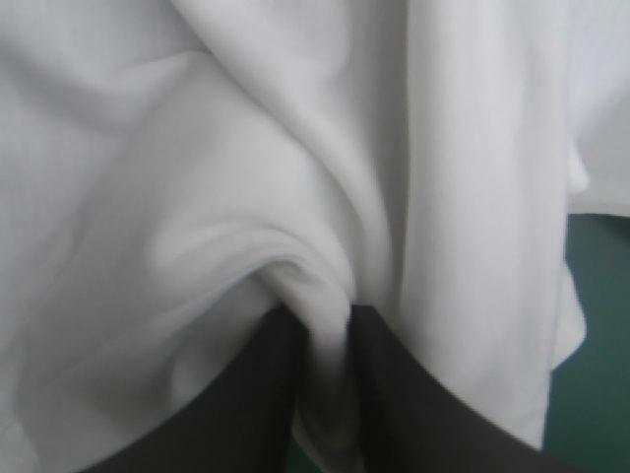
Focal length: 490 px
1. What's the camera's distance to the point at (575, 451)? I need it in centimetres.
16.6 cm
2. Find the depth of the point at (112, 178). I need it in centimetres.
13.0 cm
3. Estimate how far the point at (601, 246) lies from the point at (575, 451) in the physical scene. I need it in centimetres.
7.2 cm
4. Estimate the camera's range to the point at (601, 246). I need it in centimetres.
14.9 cm
